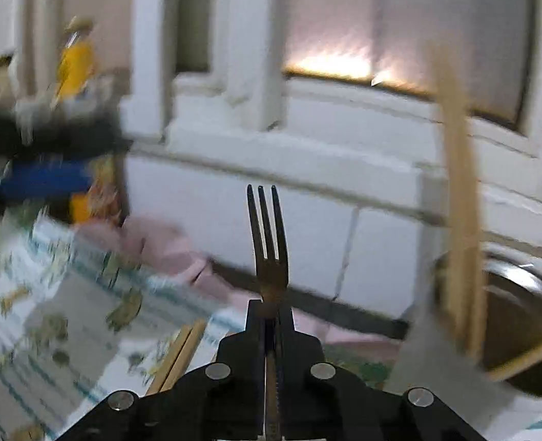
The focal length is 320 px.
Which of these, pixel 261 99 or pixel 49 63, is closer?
pixel 261 99

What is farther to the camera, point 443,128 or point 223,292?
point 223,292

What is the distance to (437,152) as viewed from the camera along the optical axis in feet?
0.819

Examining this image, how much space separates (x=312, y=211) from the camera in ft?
0.818

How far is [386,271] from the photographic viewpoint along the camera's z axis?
0.792 ft

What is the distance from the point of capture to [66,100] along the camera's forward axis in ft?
0.796

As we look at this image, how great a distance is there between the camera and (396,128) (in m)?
0.259

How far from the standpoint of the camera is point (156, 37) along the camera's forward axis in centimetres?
24.3

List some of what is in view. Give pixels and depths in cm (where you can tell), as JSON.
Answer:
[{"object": "yellow-labelled bottle", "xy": [76, 60], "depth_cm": 22.9}, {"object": "fork", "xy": [266, 236]}, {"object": "metal utensil holder", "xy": [524, 323], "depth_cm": 12.1}]

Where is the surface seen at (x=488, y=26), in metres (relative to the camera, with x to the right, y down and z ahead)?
(0.202, -0.181, 0.197)

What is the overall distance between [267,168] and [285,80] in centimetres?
9.6

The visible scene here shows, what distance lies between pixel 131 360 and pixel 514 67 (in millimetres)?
410

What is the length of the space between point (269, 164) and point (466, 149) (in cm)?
16.8

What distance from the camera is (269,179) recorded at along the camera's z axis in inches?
10.33

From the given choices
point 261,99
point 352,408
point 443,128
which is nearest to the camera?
point 352,408

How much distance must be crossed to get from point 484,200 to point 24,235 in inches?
17.80

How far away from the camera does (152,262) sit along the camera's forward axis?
27.1cm

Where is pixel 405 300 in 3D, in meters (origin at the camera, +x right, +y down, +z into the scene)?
(0.114, 0.068, 0.243)
